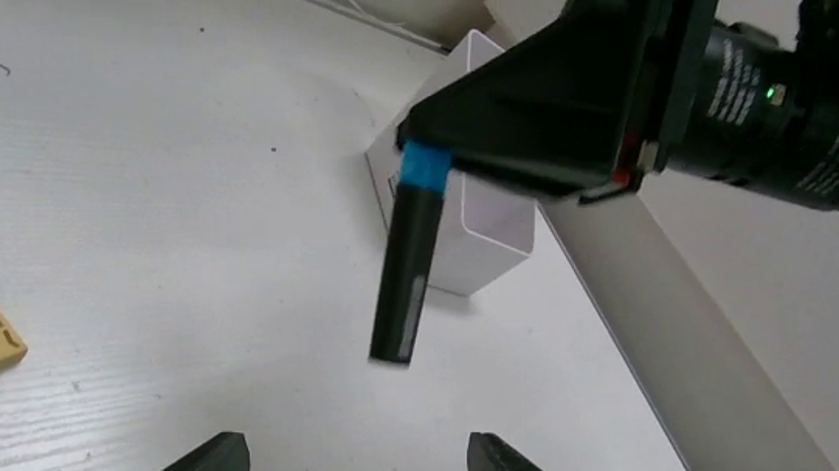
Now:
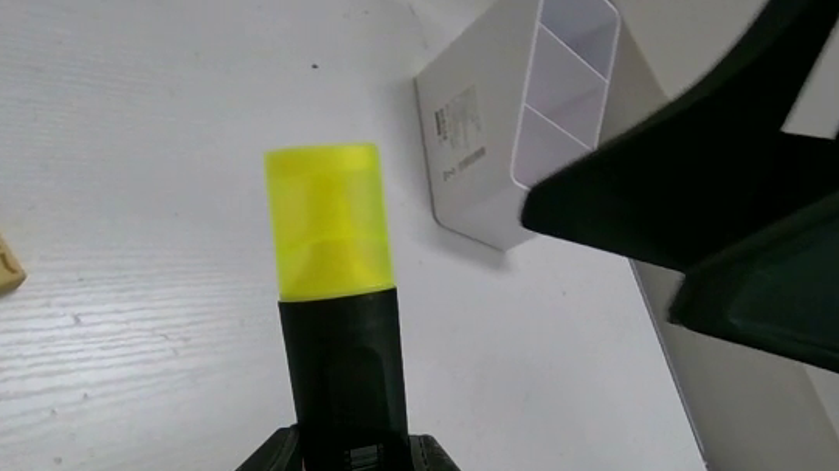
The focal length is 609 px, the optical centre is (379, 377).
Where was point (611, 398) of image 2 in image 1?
[590, 424]
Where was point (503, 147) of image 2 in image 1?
[452, 201]
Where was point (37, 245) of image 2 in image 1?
[36, 322]
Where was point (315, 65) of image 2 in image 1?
[274, 148]
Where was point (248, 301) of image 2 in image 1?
[233, 359]
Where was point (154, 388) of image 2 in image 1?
[152, 443]
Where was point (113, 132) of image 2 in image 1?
[97, 219]
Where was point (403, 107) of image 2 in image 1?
[358, 178]
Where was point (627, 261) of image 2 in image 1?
[586, 297]
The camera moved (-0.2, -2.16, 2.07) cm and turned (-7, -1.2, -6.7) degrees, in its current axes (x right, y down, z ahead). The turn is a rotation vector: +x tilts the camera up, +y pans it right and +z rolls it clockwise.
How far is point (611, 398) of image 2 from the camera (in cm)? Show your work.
Match in image 1: (590, 424)
Lens distortion: small
Without the rotation = (590, 424) rotated by (7, 1.2, 6.7) degrees = (601, 375)
Shift in y = 375 − 398 = -23 px
Pixels from centre = 375 − 377 = -2 px
Depth = (focal length × move down − pixels from centre × move ahead) / shift = (609 × (-2.16) − (-2) × 2.07) / (-23) = (-1315.44 − (-4.14)) / (-23) = -1311.3 / (-23) = 57.0 cm
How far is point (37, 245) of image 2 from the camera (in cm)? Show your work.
Match in image 1: (36, 322)
Lens distortion: small
Without the rotation = (36, 322) rotated by (7, 1.2, 6.7) degrees = (58, 207)
Shift in y = 207 − 245 = -38 px
Pixels from centre = 207 − 377 = -170 px
Depth = (focal length × move down − pixels from centre × move ahead) / shift = (609 × (-2.16) − (-170) × 2.07) / (-38) = (-1315.44 − (-351.9)) / (-38) = -963.54 / (-38) = 25.4 cm
